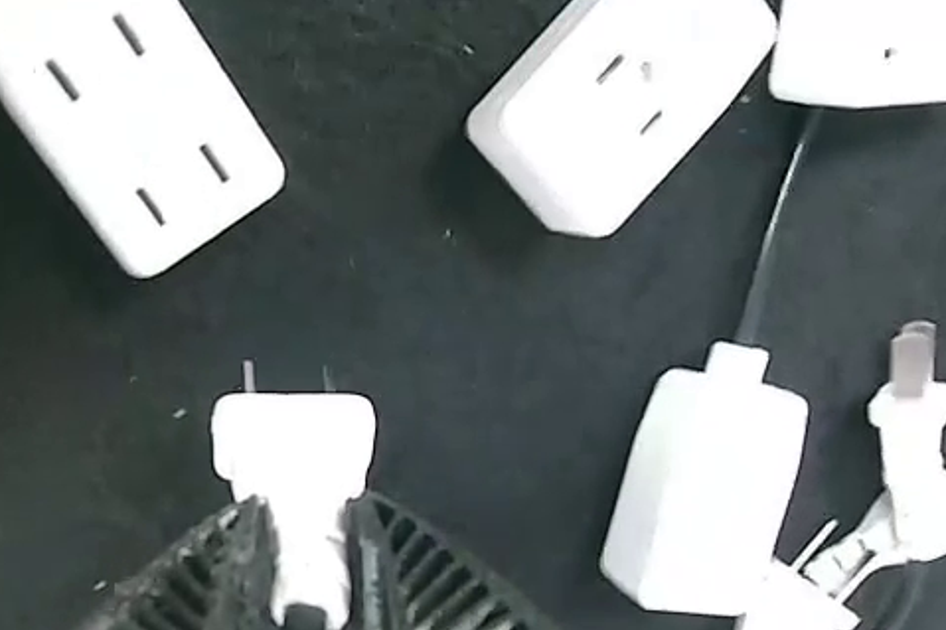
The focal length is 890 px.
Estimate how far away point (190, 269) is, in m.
0.16
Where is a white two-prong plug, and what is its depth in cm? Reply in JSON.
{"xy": [293, 445], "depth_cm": 13.3}
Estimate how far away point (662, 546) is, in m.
0.19
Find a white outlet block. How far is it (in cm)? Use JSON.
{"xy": [117, 105], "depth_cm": 13.6}
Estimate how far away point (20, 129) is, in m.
0.15
